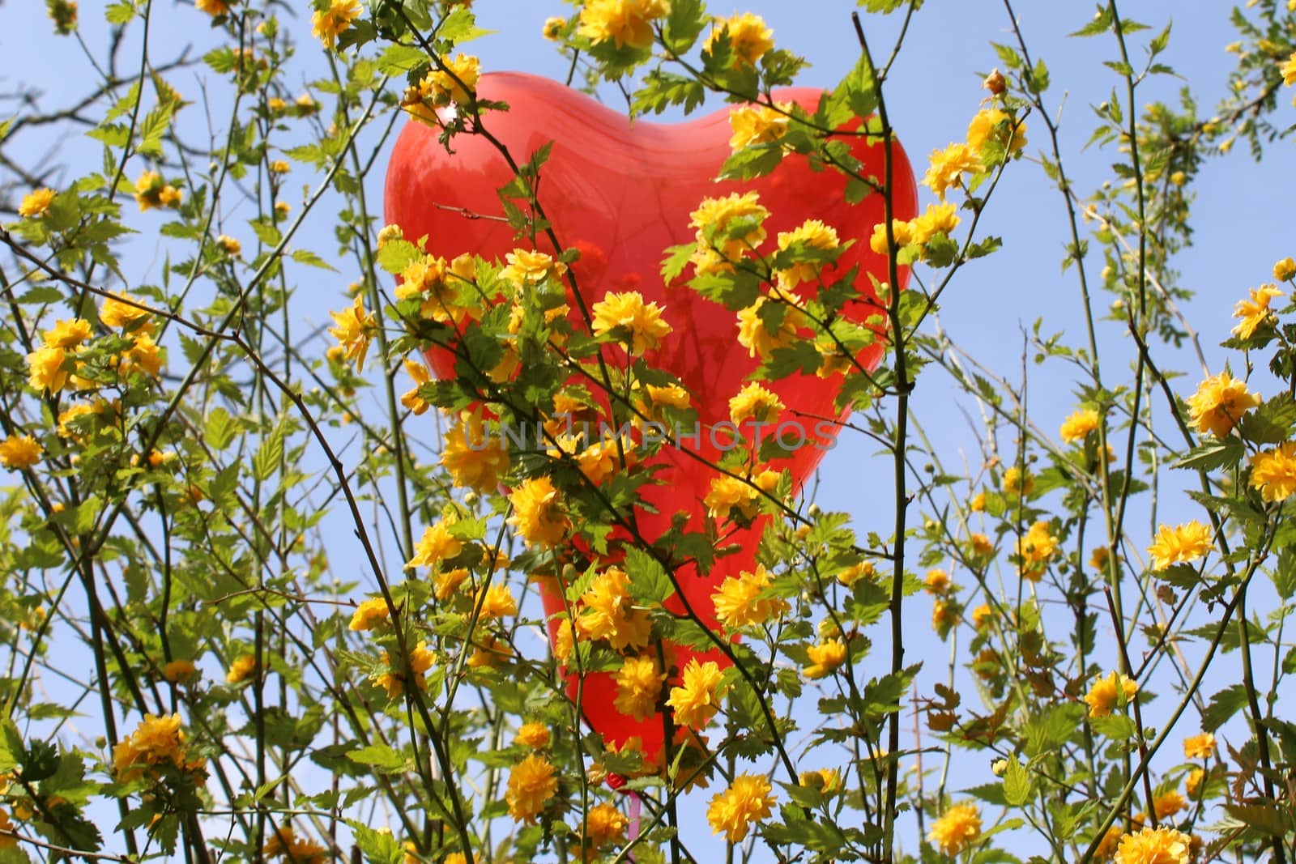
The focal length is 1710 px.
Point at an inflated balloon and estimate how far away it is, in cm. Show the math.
Position in the image: (624, 250)
Opposite edges: (556, 84), (722, 660)
Span in pixels = √((722 - 556)² + (660 - 84)²) = 599 px
Actual span ≈ 35.1 cm
Depth = focal length · actual span / span in pixels = 1710 · 35.1 / 599 = 100.2 cm
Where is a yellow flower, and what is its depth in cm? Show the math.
Position in the image: (152, 747)
Opposite edges: (113, 763), (185, 734)
Span in pixels = √((185 - 113)² + (763 - 734)²) = 78 px
Actual span ≈ 4.2 cm
Depth = focal length · actual span / span in pixels = 1710 · 4.2 / 78 = 92.1 cm
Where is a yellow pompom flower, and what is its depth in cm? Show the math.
Position in the image: (630, 320)
Opposite edges: (594, 304), (665, 334)
Span in pixels = √((665 - 594)² + (334 - 304)²) = 77 px
Actual span ≈ 3.7 cm
Depth = focal length · actual span / span in pixels = 1710 · 3.7 / 77 = 82.2 cm
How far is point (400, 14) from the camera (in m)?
0.829
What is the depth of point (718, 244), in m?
0.805
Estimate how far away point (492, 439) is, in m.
0.827
